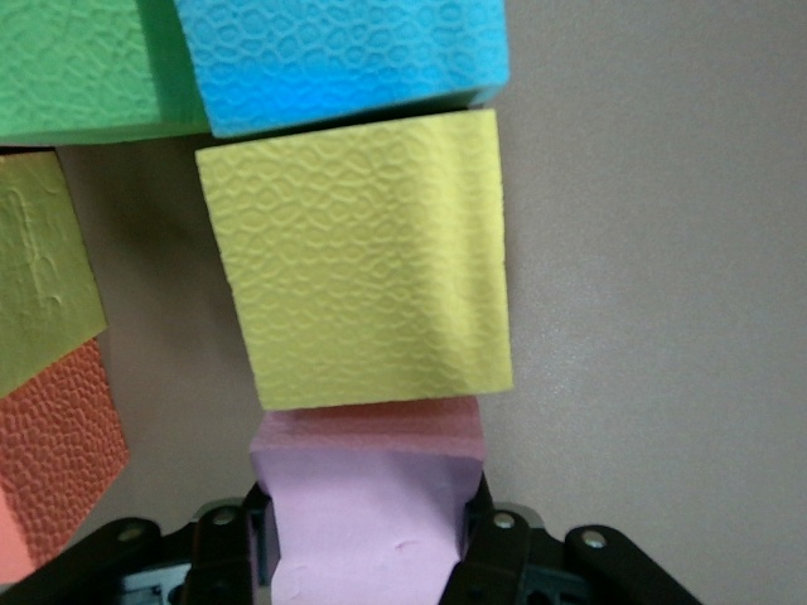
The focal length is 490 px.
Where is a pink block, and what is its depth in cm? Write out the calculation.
Position in the image: (371, 504)
Edges: (275, 514), (471, 499)
Size in the image = √((471 − 275)² + (514 − 499)²) = 197 px
Physical size ≈ 5.3 cm
Depth = focal length × physical size / size in the image = 490 × 5.3 / 197 = 13.2 cm
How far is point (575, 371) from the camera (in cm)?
17.1
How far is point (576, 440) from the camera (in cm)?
18.0
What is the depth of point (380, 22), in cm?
8.8
